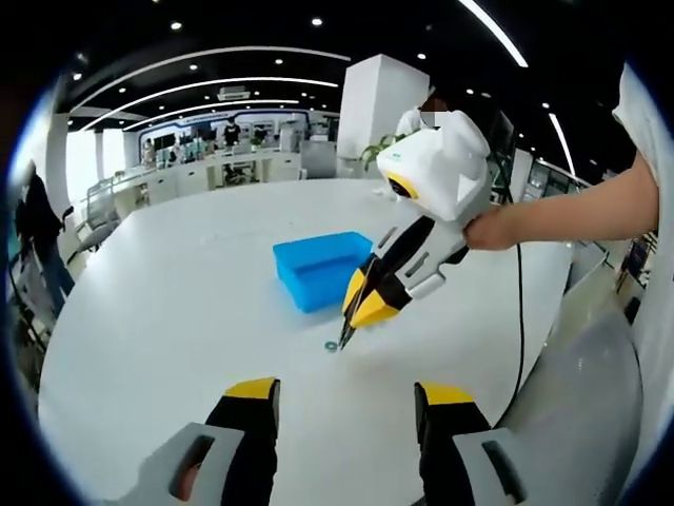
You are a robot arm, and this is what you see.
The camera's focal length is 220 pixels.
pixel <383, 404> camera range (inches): 8.3
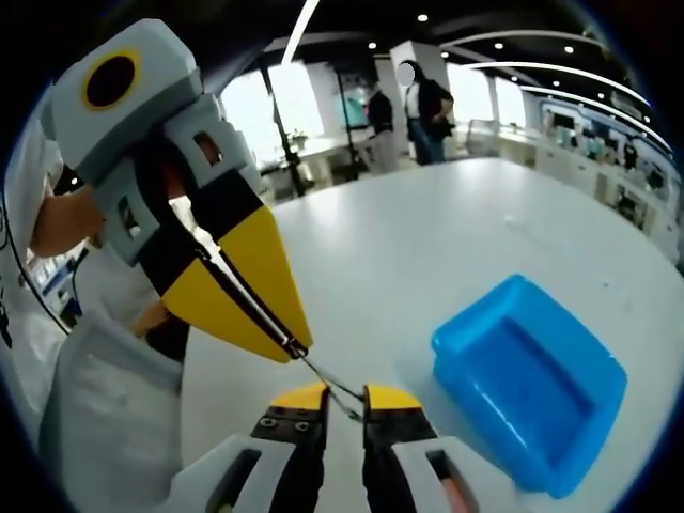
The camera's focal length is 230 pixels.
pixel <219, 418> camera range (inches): 6.9
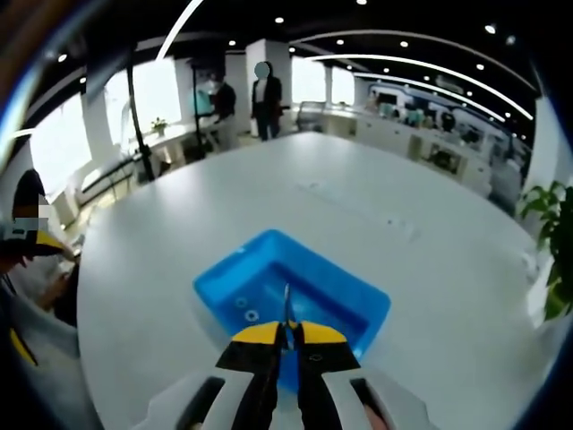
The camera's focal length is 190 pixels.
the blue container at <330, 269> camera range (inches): 7.8
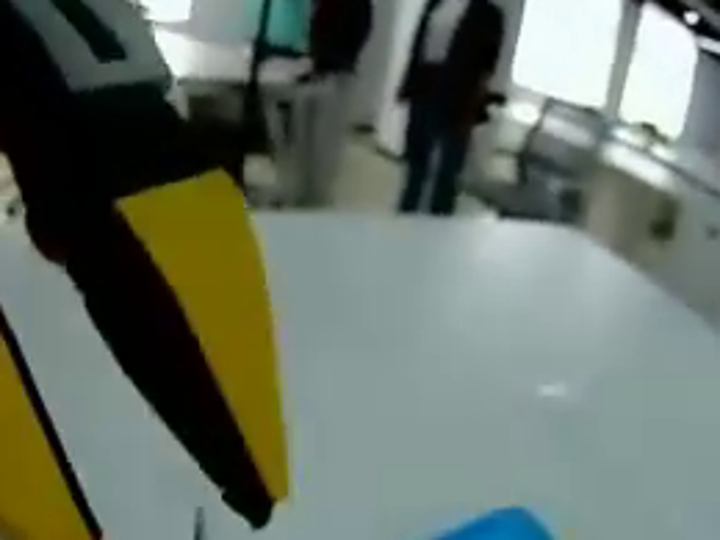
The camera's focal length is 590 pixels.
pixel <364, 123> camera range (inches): 163.9
